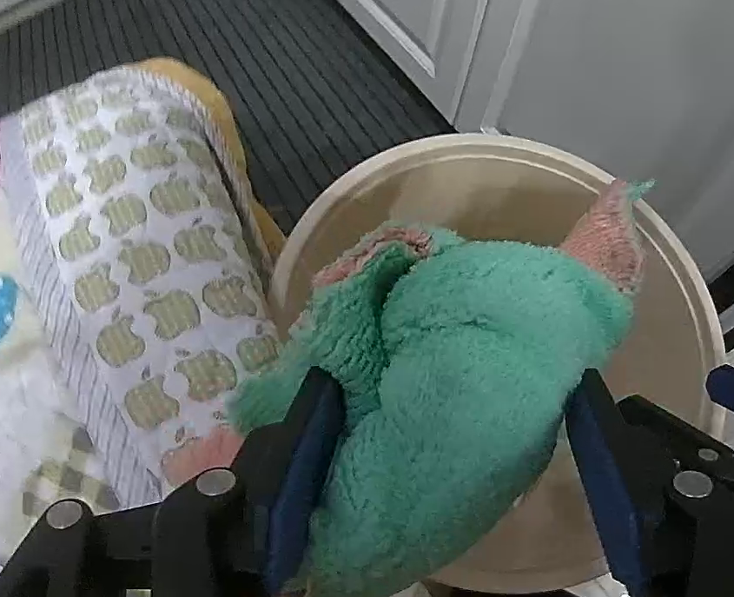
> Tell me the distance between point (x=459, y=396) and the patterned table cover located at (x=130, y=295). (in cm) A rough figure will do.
14 centimetres
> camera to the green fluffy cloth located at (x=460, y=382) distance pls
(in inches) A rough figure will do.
4 inches
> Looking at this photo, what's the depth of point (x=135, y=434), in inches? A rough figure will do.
7 inches
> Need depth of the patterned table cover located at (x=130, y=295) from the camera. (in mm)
190 millimetres
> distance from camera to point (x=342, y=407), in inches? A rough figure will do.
4 inches
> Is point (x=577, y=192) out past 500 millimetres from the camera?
no
